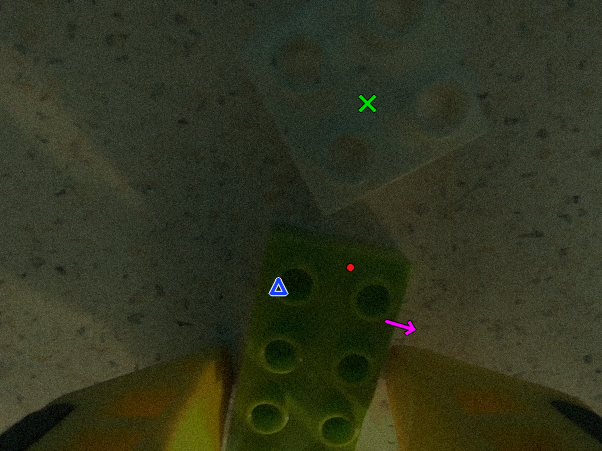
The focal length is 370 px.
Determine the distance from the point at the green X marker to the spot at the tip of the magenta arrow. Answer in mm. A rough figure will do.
~58 millimetres
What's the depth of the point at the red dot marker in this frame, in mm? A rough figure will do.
~76 millimetres
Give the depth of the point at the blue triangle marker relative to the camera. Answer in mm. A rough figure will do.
~73 millimetres
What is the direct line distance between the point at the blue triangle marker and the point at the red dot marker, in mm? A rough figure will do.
~15 millimetres
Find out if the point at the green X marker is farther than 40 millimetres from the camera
Yes
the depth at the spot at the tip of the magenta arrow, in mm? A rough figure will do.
~91 millimetres
